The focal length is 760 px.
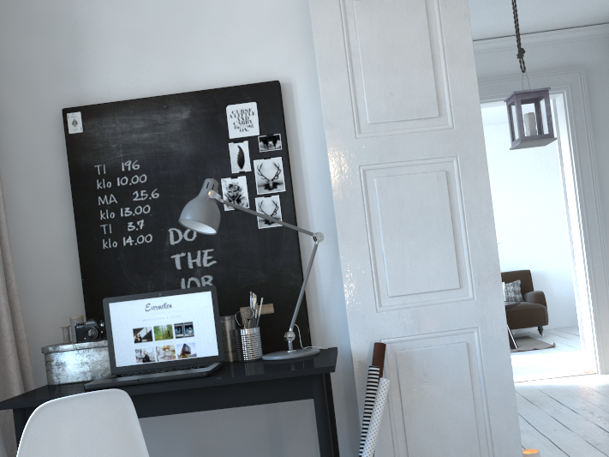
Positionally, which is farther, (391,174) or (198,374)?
(391,174)

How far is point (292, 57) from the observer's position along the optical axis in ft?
11.0

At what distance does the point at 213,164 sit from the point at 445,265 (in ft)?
3.52

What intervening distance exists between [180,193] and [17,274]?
0.82 meters

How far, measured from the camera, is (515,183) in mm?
10201

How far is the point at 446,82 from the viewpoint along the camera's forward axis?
10.5 ft

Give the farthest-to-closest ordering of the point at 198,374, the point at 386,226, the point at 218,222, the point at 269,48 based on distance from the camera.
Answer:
the point at 269,48, the point at 386,226, the point at 218,222, the point at 198,374

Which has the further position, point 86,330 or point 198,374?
point 86,330

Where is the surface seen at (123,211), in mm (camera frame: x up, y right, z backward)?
(72, -777, -3286)

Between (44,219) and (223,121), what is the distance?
907mm

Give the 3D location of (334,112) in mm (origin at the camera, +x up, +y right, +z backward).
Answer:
(472, 123, -3142)

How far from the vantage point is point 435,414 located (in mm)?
3086

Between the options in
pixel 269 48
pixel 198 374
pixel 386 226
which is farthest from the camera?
pixel 269 48

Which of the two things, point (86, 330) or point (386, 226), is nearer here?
point (86, 330)

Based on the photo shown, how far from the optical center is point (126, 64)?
11.1 ft

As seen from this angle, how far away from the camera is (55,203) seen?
3364mm

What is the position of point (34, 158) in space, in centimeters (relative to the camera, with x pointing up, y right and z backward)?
(31, -119, -338)

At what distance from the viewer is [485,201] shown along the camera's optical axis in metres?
3.18

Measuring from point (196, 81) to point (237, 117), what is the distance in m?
0.26

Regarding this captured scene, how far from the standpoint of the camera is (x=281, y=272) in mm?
3229

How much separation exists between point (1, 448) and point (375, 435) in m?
1.41

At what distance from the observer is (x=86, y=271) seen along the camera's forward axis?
129 inches

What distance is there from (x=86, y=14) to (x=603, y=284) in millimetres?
4546
